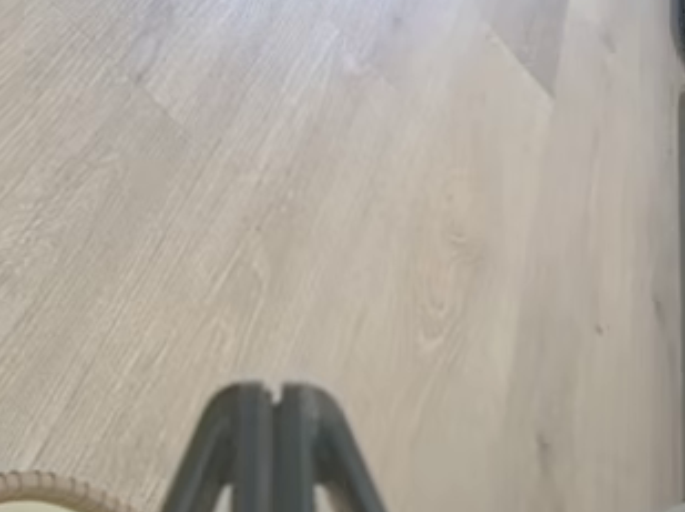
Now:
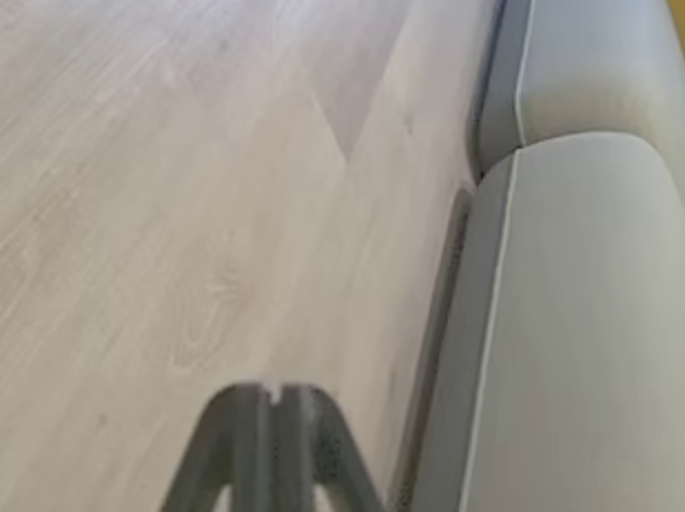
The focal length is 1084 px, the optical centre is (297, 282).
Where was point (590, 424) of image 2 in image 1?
out of view
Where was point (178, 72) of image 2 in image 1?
[360, 56]
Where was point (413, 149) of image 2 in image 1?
[622, 67]
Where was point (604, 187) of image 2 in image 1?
out of view
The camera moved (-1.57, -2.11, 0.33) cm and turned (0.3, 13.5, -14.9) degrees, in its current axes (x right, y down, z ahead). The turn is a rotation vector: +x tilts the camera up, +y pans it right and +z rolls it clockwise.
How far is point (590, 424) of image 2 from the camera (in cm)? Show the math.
Match in image 1: out of view, so can't triangulate
Depth ≈ 123.7 cm
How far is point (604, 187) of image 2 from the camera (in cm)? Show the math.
Match in image 1: out of view, so can't triangulate
Depth ≈ 167.7 cm
